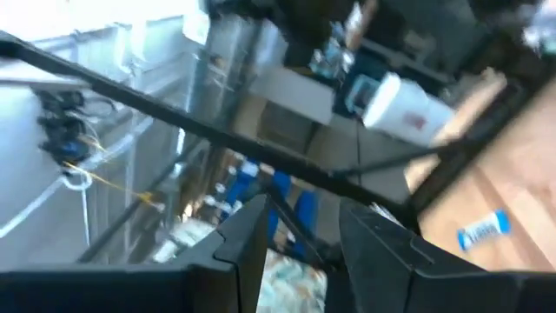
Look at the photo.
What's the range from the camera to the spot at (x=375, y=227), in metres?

0.078 m

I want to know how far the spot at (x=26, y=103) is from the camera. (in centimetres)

222.8 cm

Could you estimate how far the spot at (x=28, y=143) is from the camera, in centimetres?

236.4 cm

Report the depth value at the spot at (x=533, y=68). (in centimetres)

44.8 cm

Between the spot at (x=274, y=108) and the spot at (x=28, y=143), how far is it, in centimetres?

360.1 cm

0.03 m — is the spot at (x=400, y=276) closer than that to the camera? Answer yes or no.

no

